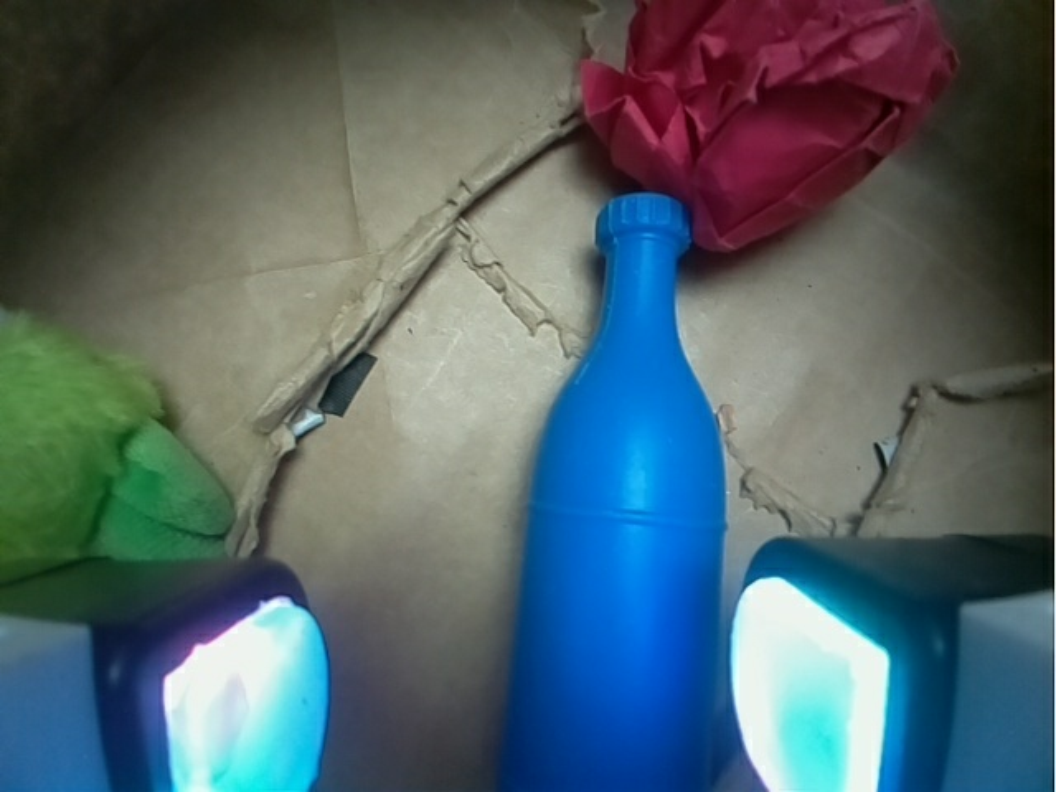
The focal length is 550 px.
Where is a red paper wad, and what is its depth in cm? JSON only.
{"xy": [769, 99], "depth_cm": 7.4}
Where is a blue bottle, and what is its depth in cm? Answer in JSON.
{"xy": [636, 545], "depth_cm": 7.9}
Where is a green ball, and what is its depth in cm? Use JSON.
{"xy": [81, 444], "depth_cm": 7.8}
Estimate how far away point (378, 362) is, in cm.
10.9
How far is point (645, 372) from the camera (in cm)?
8.8
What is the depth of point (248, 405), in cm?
10.5
